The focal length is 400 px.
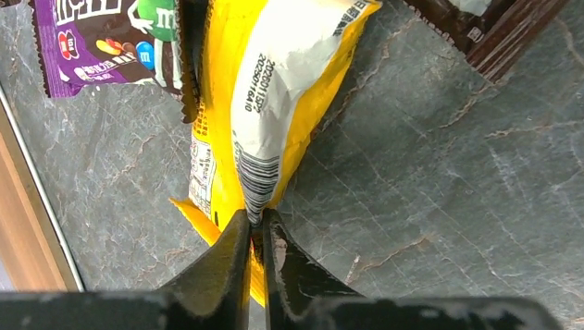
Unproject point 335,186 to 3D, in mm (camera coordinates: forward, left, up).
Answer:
(141, -15, -7)

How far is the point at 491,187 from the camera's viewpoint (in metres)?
0.11

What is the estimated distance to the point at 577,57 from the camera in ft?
0.30

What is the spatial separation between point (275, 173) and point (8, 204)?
0.33 meters

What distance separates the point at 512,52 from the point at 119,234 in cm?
24.5

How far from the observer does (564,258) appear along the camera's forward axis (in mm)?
108

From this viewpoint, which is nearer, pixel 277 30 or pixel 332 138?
pixel 277 30

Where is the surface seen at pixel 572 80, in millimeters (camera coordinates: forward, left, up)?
(94, -62, 19)

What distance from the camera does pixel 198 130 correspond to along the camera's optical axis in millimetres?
143

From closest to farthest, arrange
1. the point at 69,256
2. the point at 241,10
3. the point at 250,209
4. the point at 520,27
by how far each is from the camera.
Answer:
the point at 520,27 < the point at 241,10 < the point at 250,209 < the point at 69,256

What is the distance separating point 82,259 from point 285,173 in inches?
10.33

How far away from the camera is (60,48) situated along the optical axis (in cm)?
16.8

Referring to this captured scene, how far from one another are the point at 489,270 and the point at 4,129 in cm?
32.7

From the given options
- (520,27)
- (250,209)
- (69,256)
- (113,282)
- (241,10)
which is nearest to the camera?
(520,27)

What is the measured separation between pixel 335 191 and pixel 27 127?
0.26 m

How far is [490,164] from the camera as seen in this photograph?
0.11 meters

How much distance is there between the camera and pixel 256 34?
10.2 centimetres

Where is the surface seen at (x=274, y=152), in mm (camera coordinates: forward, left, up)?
(115, 5, 3)

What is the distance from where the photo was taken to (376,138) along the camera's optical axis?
12.6 cm

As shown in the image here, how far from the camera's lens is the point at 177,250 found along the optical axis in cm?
21.9

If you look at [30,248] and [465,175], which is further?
[30,248]

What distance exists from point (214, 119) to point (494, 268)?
96 mm

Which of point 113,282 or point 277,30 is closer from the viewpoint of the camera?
point 277,30
